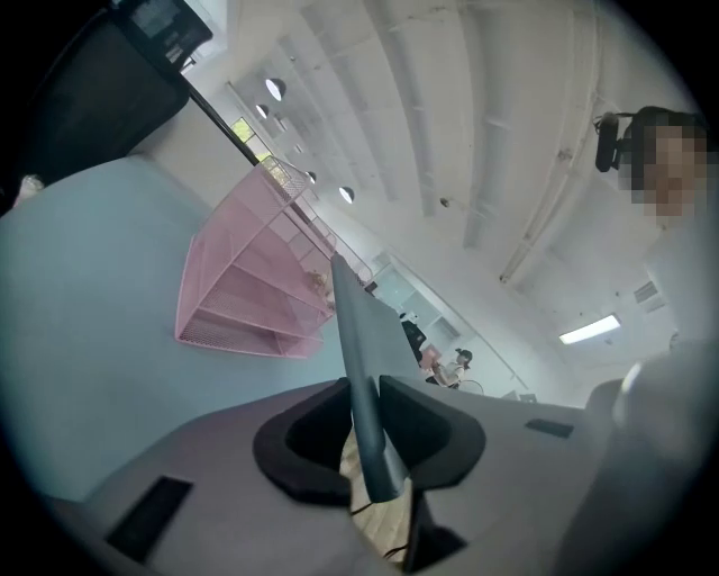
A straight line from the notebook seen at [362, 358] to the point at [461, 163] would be 3.47m long.
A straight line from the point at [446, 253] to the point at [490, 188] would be 1.86m long.
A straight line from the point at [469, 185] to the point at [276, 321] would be 3.50m long.
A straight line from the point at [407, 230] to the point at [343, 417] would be 4.82m long.
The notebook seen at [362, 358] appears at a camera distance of 0.11m.
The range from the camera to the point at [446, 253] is 3.87m.
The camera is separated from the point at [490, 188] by 2.20m.
